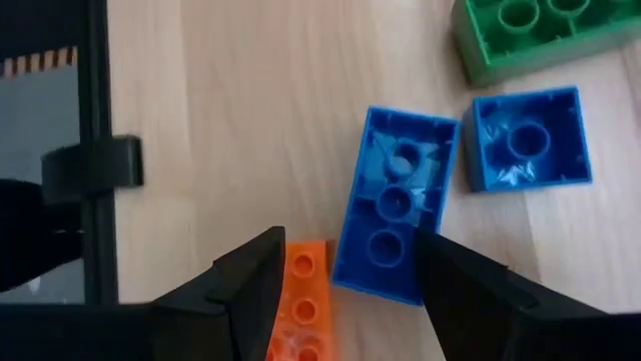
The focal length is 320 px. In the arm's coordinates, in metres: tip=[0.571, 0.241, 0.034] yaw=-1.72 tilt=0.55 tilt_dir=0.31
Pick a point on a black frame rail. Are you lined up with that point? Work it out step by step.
Black frame rail: pixel (95, 150)
Spot straight below the gripper: (356, 236)
Offset right in the image: about -0.133 m
Offset up in the image: about 0.040 m
Image right, in the arm's axes = (cos(yaw), sin(yaw)) = (cos(-1.72), sin(-1.72)) = (-0.149, -0.989)
Image up, in the arm's axes = (-sin(yaw), cos(yaw)) = (0.989, -0.149)
Move = offset right * image right + offset up * image up = -0.133 * (-0.149, -0.989) + 0.040 * (0.989, -0.149) = (0.059, 0.126) m
Goal = tip + move = (0.571, 0.241) + (0.059, 0.126) = (0.630, 0.367) m
Distance to move = sqrt(0.059^2 + 0.126^2) = 0.139 m
Lined up (within 0.02 m)? 0.139 >= 0.02, so no
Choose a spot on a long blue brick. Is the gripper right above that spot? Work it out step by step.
Long blue brick: pixel (396, 215)
Spot straight below the gripper: (356, 236)
Offset right in the image: about 0.014 m
Offset up in the image: about 0.007 m
Image right, in the arm's axes = (cos(yaw), sin(yaw)) = (cos(-1.72), sin(-1.72)) = (-0.149, -0.989)
Image up, in the arm's axes = (-sin(yaw), cos(yaw)) = (0.989, -0.149)
Move = offset right * image right + offset up * image up = 0.014 * (-0.149, -0.989) + 0.007 * (0.989, -0.149) = (0.005, -0.015) m
Goal = tip + move = (0.571, 0.241) + (0.005, -0.015) = (0.576, 0.226) m
Distance to move = sqrt(0.005^2 + (-0.015)^2) = 0.016 m
Lined up (within 0.02 m)? 0.016 < 0.02, so yes
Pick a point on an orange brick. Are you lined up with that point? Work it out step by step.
Orange brick: pixel (302, 295)
Spot straight below the gripper: (356, 236)
Offset right in the image: about -0.020 m
Offset up in the image: about -0.021 m
Image right, in the arm's axes = (cos(yaw), sin(yaw)) = (cos(-1.72), sin(-1.72)) = (-0.149, -0.989)
Image up, in the arm's axes = (-sin(yaw), cos(yaw)) = (0.989, -0.149)
Move = offset right * image right + offset up * image up = -0.020 * (-0.149, -0.989) + (-0.021) * (0.989, -0.149) = (-0.018, 0.023) m
Goal = tip + move = (0.571, 0.241) + (-0.018, 0.023) = (0.553, 0.264) m
Distance to move = sqrt((-0.018)^2 + 0.023^2) = 0.029 m
Lined up (within 0.02 m)? 0.029 >= 0.02, so no
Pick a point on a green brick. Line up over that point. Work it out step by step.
Green brick: pixel (531, 35)
Spot straight below the gripper: (356, 236)
Offset right in the image: about 0.062 m
Offset up in the image: about 0.071 m
Image right, in the arm's axes = (cos(yaw), sin(yaw)) = (cos(-1.72), sin(-1.72)) = (-0.149, -0.989)
Image up, in the arm's axes = (-sin(yaw), cos(yaw)) = (0.989, -0.149)
Move = offset right * image right + offset up * image up = 0.062 * (-0.149, -0.989) + 0.071 * (0.989, -0.149) = (0.061, -0.072) m
Goal = tip + move = (0.571, 0.241) + (0.061, -0.072) = (0.632, 0.169) m
Distance to move = sqrt(0.061^2 + (-0.072)^2) = 0.094 m
Lined up already (within 0.02 m)? 0.094 >= 0.02, so no
